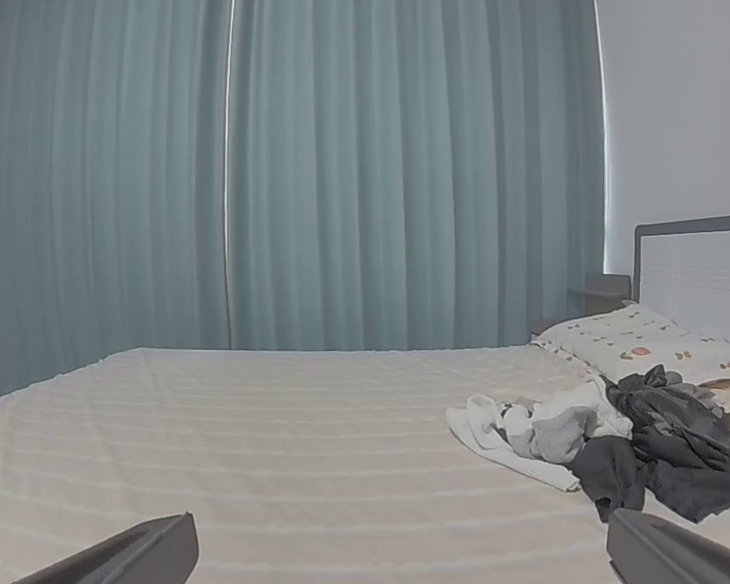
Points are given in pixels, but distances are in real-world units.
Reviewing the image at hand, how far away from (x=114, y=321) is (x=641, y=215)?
7.746ft

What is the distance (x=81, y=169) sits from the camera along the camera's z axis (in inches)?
76.55

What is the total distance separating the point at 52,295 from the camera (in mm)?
2004

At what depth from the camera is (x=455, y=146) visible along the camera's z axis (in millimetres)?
1889

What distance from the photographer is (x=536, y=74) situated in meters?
1.85

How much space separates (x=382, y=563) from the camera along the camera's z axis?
0.46 metres

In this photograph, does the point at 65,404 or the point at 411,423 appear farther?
the point at 65,404

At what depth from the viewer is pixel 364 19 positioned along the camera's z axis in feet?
6.07

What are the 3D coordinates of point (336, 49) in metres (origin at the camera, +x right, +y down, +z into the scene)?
(-0.136, -1.077, 1.866)

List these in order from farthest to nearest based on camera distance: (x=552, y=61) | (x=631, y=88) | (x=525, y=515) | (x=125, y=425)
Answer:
(x=552, y=61) > (x=631, y=88) > (x=125, y=425) > (x=525, y=515)

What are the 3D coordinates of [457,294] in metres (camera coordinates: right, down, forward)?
(0.403, 0.009, 1.947)

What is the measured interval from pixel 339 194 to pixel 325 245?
228mm

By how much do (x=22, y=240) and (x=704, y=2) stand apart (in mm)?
3023

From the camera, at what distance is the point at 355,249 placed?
6.361 feet

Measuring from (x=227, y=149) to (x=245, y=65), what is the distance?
0.40 metres

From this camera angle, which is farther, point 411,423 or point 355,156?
point 355,156

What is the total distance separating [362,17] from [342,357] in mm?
1494

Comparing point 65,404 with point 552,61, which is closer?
point 65,404

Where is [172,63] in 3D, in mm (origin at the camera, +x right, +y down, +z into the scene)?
(-903, -1059, 1889)

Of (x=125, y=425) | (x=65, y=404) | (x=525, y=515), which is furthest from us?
(x=65, y=404)

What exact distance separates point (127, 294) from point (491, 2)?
7.117 feet

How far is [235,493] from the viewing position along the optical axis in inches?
24.47

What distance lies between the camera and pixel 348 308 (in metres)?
1.96
